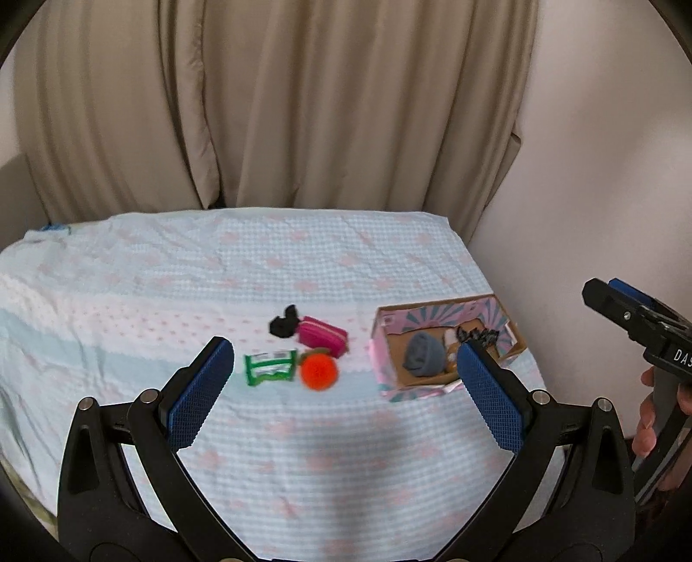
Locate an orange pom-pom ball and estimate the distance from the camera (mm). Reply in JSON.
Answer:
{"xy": [319, 370], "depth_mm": 475}

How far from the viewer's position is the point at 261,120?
685 millimetres

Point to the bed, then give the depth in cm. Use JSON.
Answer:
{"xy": [303, 268], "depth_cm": 70.9}

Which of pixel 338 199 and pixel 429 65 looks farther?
pixel 338 199

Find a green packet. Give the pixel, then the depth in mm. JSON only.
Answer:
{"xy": [270, 366], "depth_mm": 487}

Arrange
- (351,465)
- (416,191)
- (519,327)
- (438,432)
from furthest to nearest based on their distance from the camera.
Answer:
(416,191) → (519,327) → (438,432) → (351,465)

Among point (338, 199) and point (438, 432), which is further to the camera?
point (338, 199)

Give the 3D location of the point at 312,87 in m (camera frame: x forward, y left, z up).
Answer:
(0.696, 0.106, 0.565)

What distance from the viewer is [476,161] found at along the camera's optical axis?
0.890 metres

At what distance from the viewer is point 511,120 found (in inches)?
27.35

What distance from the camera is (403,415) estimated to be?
1.498 feet

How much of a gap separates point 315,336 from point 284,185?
0.605 m

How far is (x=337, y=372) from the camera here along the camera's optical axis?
0.495 metres

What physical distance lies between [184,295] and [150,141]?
54.9cm

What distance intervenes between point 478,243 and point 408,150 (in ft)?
1.590

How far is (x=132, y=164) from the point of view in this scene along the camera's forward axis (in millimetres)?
679

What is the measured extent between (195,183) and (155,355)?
58.8 centimetres

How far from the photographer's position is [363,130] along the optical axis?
79.4 cm

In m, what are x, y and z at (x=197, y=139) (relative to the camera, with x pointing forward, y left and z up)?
(0.676, 0.466, 0.402)

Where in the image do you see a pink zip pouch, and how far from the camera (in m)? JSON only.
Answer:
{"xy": [323, 335], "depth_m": 0.511}

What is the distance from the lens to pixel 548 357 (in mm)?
629
